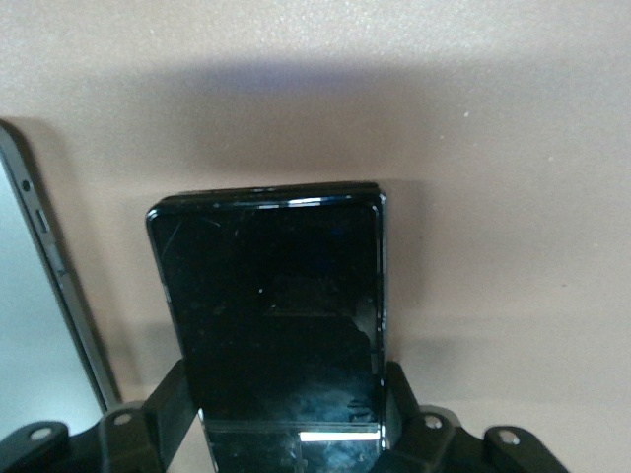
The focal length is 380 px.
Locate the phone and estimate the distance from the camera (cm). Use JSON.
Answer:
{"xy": [271, 314], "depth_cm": 12.5}

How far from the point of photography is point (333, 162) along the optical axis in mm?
116

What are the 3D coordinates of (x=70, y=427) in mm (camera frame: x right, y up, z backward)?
(-107, -82, -164)

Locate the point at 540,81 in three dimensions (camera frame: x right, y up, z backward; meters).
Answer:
(0.060, 0.042, -0.102)

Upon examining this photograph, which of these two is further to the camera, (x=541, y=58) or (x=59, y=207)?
(x=59, y=207)

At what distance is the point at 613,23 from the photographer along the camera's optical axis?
0.10 m

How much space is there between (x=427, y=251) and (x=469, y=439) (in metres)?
0.06

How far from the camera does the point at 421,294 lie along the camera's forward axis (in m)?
0.13

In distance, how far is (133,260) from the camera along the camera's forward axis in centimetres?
13.4

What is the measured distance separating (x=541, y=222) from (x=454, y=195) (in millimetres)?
29

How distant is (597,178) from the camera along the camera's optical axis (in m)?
0.11

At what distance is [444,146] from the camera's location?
0.11 meters

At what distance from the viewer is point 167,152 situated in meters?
0.12

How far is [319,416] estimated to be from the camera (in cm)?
13.9

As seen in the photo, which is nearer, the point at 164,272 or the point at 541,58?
the point at 541,58

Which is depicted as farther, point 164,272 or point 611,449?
point 611,449
